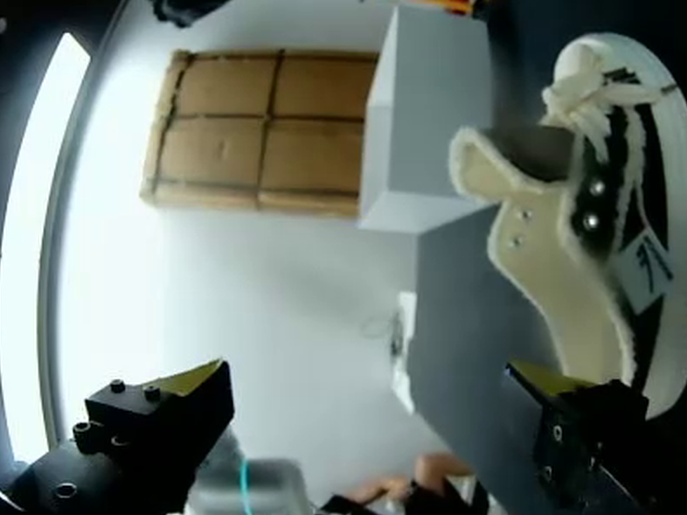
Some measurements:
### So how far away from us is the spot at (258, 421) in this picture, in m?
It's 1.57 meters away.

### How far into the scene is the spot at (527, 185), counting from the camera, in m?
Estimated at 0.15 meters.

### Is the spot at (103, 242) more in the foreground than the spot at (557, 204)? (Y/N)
N.

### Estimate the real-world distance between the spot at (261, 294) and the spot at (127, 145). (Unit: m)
1.07 meters or so.

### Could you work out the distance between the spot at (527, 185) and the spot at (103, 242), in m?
Close to 1.94 meters.

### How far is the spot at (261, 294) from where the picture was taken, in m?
I'd estimate 1.62 meters.

